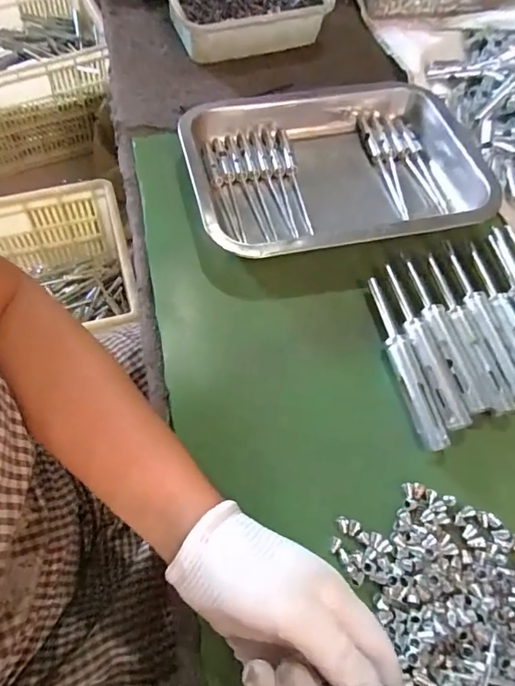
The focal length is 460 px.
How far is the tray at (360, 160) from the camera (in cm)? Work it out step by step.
Opposite edges: (193, 191), (478, 148)
Actual size ~ 27.0 cm
Size in pixels = sqrt((478 - 193)**2 + (191 - 148)**2) = 288 px
Depth = focal length * actual size / size in pixels = 460 * 27.0 / 288 = 43.1 cm
